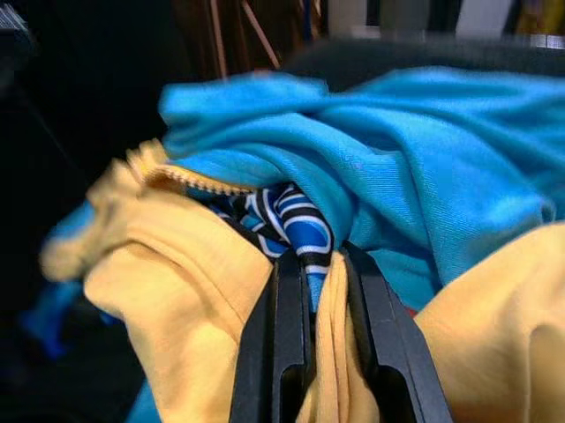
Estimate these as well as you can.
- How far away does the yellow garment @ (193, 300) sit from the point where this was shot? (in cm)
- Approximately 9.8 cm
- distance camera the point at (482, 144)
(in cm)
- Approximately 11.0 cm
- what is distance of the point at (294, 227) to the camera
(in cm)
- Approximately 10.4 cm
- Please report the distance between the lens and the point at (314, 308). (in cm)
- Approximately 8.9 cm
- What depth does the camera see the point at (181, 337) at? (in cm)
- Approximately 9.2 cm
